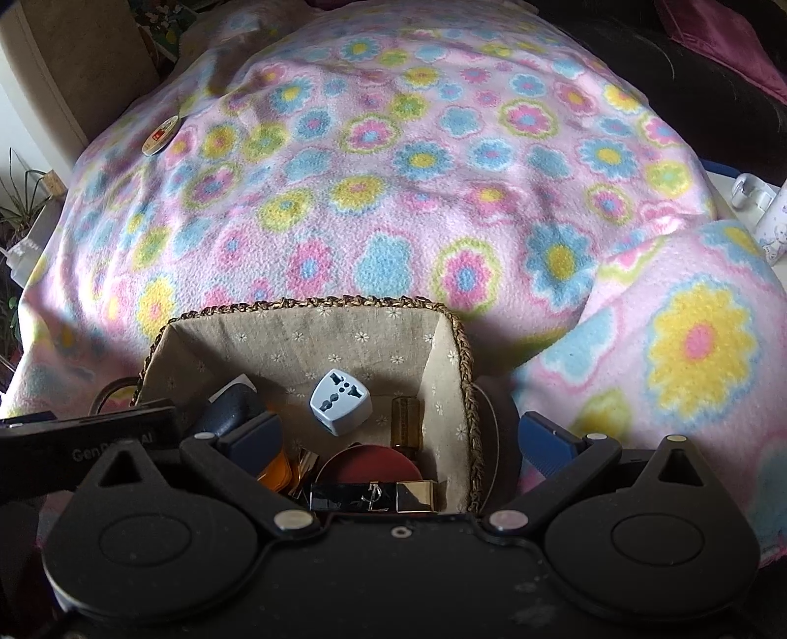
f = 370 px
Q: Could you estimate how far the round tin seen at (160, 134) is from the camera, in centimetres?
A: 38.4 cm
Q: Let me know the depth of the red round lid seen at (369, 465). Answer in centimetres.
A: 22.6 cm
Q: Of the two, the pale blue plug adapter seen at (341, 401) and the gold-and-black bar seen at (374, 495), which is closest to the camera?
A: The gold-and-black bar
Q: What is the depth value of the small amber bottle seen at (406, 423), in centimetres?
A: 26.3 cm
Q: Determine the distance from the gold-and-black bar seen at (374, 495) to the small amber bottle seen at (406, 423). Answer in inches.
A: 2.8 in
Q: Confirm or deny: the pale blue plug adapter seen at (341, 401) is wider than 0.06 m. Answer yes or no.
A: No
